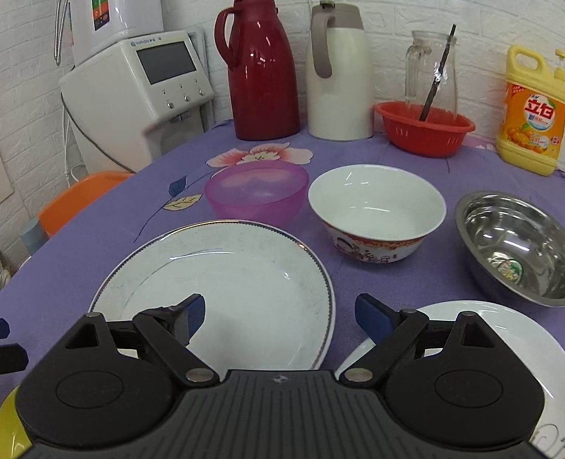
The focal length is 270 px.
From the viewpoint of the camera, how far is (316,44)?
1.090 ft

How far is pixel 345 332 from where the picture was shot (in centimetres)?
16.8

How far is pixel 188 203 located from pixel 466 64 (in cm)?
58.1

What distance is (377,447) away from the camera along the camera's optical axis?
33 millimetres

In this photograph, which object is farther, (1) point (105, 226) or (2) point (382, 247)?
(1) point (105, 226)

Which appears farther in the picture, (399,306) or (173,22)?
(173,22)

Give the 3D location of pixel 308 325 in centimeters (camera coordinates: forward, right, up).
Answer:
(14.4, 1.4, -5.4)

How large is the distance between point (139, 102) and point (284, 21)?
0.37 metres

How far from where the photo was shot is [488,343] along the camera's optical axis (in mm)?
62

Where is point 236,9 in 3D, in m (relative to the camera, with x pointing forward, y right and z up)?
(0.365, -0.084, 0.398)

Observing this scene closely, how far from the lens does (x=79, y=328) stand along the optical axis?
0.07 m

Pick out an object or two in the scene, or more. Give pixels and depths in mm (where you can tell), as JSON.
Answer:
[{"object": "steel bowl", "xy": [517, 248]}, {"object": "rimmed plate", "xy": [227, 284], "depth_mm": 183}, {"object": "red flask", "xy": [263, 73], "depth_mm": 437}, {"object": "plain white plate", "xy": [529, 341]}, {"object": "white bowl", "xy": [375, 211], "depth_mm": 246}, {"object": "yellow detergent bottle", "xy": [532, 110]}]

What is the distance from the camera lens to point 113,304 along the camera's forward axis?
0.525ft

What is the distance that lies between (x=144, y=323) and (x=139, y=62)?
596 millimetres

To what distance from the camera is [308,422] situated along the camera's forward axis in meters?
0.04

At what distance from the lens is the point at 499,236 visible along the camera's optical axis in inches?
7.50

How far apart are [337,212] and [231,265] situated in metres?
0.11

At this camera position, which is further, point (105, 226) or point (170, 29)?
point (170, 29)
